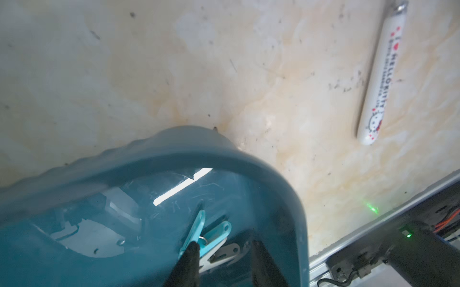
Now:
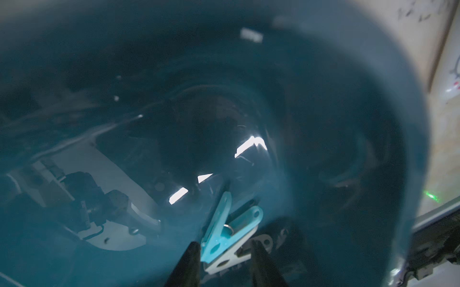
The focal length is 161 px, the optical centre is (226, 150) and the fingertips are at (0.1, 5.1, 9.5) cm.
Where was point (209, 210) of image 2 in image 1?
[187, 224]
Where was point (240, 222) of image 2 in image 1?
[213, 234]
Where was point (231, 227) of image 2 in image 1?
[205, 239]
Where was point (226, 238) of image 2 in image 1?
[201, 247]
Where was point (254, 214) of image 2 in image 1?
[224, 227]
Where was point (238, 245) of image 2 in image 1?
[211, 253]
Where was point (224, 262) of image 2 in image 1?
[199, 267]
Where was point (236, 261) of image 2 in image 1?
[209, 266]
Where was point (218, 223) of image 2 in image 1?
[194, 235]
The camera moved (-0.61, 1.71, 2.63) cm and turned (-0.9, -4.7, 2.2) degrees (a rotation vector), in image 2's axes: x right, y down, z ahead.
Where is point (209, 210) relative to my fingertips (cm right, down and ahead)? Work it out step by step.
In image 1: (187, 224)
Lens distortion: small, but non-square pixels can throw off triangulation
Estimated depth ~ 11.4 cm
Right of the camera ~ -1.2 cm
Down from the camera ~ 4.0 cm
Offset = (right, down, depth) - fingertips = (-1.2, 4.0, 11.4) - (0.1, 5.1, 9.5) = (-1.3, -1.1, 1.9) cm
Between the fingers? no
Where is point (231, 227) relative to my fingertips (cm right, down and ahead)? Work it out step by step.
In image 1: (205, 239)
Lens distortion: small
Corrected for the turn = (205, 239) rotated by (0.9, 4.7, -2.2) degrees = (222, 236)
Disparity in x = 222 - 231 = -9 px, too small to triangulate
Estimated depth ~ 11.4 cm
Right of the camera ~ 0.3 cm
Down from the camera ~ 5.1 cm
Offset = (right, down, depth) - fingertips = (0.3, 5.1, 11.4) - (0.1, 5.1, 9.5) = (0.2, 0.0, 1.9) cm
Between the fingers? no
